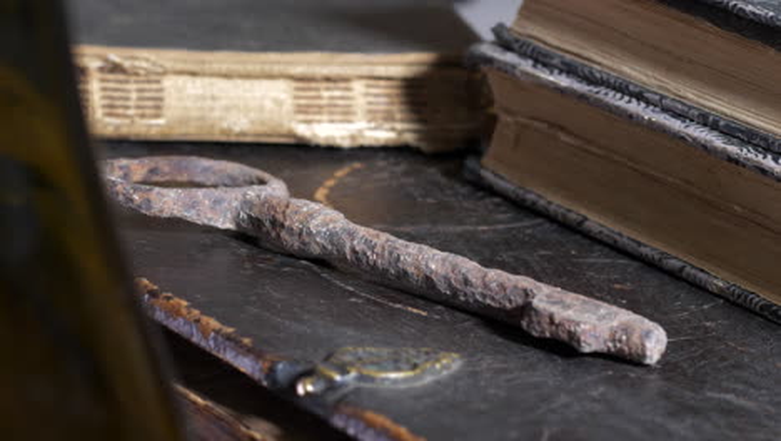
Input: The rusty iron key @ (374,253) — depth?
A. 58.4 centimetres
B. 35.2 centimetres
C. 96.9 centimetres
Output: B
